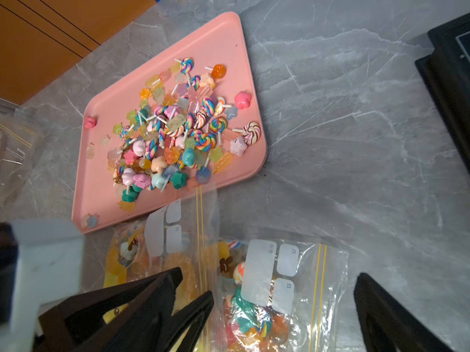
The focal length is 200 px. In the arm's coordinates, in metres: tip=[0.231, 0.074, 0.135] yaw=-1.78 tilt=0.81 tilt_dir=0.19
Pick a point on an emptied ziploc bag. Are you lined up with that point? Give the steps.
Emptied ziploc bag: pixel (284, 279)
Spot straight below the gripper: (308, 256)
Gap right in the picture ≈ -0.023 m
Gap up in the picture ≈ -0.020 m
Picture right, in the arm's axes = (cos(yaw), sin(yaw)) = (cos(-1.78), sin(-1.78)) = (-0.208, -0.978)
Picture up, in the arm's axes = (-sin(yaw), cos(yaw)) = (0.978, -0.208)
Move = gap right × picture right + gap up × picture up = -0.023 × (-0.208, -0.978) + (-0.020) × (0.978, -0.208) = (-0.015, 0.027) m
Goal = tip + move = (0.231, 0.074) + (-0.015, 0.027) = (0.216, 0.101) m
Distance to move = √((-0.015)² + 0.027²) = 0.031 m
Lined up (within 0.02 m)? 0.031 ≥ 0.02, so no
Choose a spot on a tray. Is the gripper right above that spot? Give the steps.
Tray: pixel (220, 34)
Spot straight below the gripper: (308, 256)
Gap right in the picture ≈ -0.131 m
Gap up in the picture ≈ 0.320 m
Picture right, in the arm's axes = (cos(yaw), sin(yaw)) = (cos(-1.78), sin(-1.78)) = (-0.208, -0.978)
Picture up, in the arm's axes = (-sin(yaw), cos(yaw)) = (0.978, -0.208)
Move = gap right × picture right + gap up × picture up = -0.131 × (-0.208, -0.978) + 0.320 × (0.978, -0.208) = (0.340, 0.062) m
Goal = tip + move = (0.231, 0.074) + (0.340, 0.062) = (0.571, 0.136) m
Distance to move = √(0.340² + 0.062²) = 0.346 m
Lined up (within 0.02 m)? 0.346 ≥ 0.02, so no
